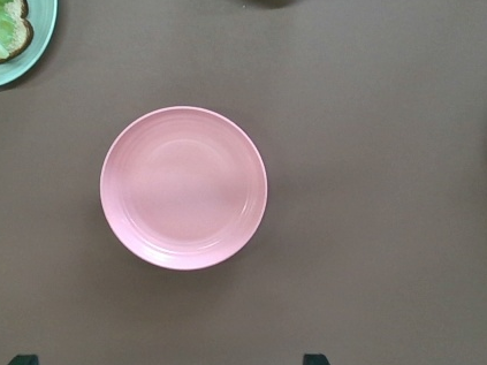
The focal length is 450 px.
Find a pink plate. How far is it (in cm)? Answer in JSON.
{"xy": [182, 182], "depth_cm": 55.1}
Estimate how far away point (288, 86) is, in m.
0.53
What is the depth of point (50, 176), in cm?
55.4
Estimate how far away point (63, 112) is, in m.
0.54
